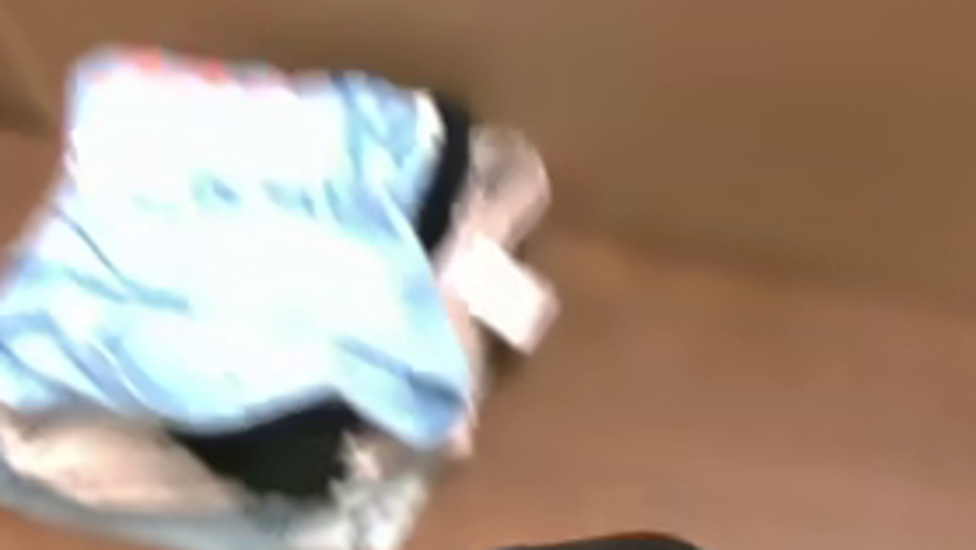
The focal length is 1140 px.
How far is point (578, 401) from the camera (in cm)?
71.5
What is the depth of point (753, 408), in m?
0.725
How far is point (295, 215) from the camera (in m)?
0.592
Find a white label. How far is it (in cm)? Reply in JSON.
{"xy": [508, 296], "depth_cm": 67.0}
